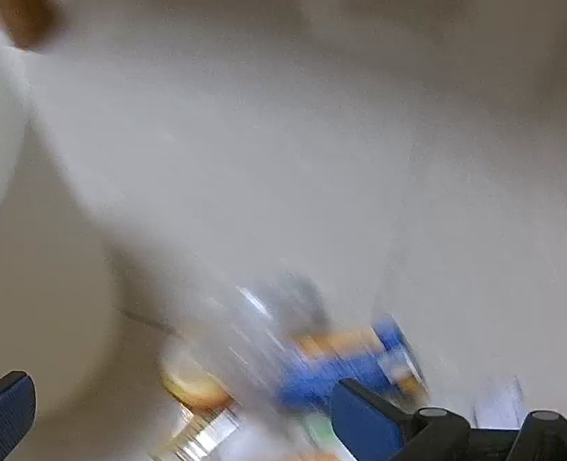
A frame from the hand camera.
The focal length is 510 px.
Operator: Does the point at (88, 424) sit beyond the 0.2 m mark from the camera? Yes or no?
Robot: yes
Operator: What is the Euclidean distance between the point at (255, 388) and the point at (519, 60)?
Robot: 0.426 m
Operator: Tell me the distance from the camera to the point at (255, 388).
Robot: 0.373 m
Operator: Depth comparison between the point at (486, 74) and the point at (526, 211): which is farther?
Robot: the point at (486, 74)
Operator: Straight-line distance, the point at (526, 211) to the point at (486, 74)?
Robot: 0.157 m
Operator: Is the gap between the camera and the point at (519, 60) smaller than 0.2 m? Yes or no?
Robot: no
